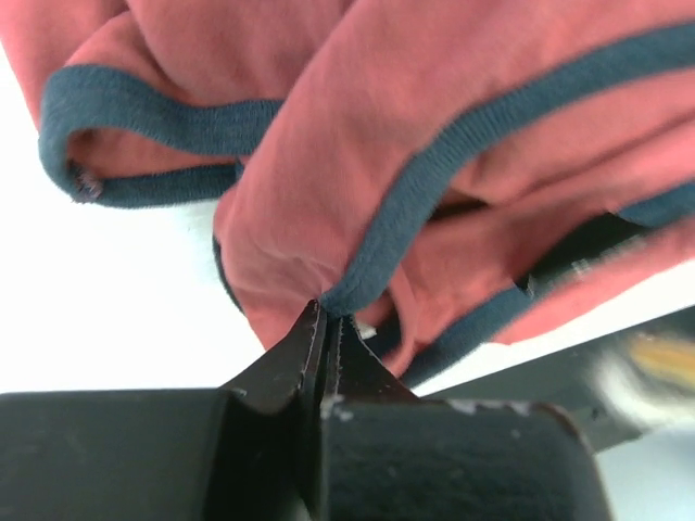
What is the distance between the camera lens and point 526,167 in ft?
0.392

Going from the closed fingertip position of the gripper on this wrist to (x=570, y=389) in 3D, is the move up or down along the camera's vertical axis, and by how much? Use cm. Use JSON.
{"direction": "down", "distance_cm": 6.8}

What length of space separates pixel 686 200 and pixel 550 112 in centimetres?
7.0

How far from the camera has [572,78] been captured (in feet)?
0.320

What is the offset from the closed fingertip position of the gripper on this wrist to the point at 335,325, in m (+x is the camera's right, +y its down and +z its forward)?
(0.002, -0.001, -0.032)

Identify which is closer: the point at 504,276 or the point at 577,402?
the point at 504,276

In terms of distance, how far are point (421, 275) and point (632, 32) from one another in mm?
86

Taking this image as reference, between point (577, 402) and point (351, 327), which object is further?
point (577, 402)

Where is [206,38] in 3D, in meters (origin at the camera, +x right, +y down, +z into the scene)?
(-0.036, -0.058, 0.109)

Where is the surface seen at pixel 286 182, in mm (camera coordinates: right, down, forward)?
(-15, -21, 107)

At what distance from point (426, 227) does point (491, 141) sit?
43mm

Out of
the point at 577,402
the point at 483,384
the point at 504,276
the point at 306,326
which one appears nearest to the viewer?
the point at 306,326

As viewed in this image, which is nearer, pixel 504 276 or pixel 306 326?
pixel 306 326

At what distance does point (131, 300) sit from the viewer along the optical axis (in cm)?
17.3

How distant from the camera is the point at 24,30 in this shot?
0.109 metres

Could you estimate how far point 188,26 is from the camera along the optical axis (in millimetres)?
106

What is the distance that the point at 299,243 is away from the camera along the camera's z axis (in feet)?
0.373

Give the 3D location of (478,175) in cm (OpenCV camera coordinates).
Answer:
(3.8, -2.6, 12.2)

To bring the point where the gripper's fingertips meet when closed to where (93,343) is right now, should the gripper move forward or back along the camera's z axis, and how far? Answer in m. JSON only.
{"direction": "forward", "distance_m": 0.028}

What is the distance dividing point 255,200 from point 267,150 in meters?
0.013

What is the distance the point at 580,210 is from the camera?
0.137 m

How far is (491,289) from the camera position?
15.3 cm

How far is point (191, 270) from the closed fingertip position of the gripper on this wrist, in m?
0.065

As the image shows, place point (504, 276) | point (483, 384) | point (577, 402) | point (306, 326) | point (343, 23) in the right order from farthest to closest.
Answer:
point (577, 402)
point (483, 384)
point (504, 276)
point (306, 326)
point (343, 23)

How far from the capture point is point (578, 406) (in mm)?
303

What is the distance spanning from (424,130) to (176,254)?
0.113 meters

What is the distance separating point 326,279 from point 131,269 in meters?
0.090
